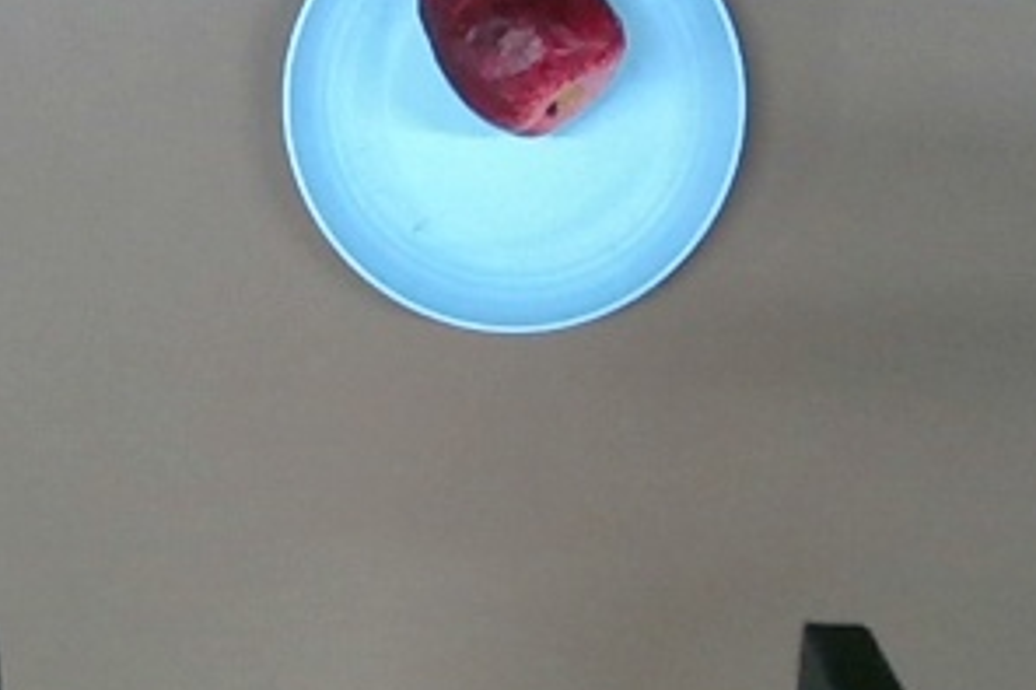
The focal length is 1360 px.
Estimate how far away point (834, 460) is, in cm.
62.8
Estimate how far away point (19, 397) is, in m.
0.645
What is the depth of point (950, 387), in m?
0.619
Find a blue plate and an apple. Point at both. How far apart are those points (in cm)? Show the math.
Blue plate: at (491, 229), depth ≈ 61.3 cm
Apple: at (530, 43), depth ≈ 53.4 cm
Offset in the image plane ≈ 7.6 cm
Depth offset = 61.3 - 53.4 = 7.9 cm
Straight-line distance = √(offset in the image plane² + depth offset²) = √(7.6² + 7.9²) = 11.0 cm
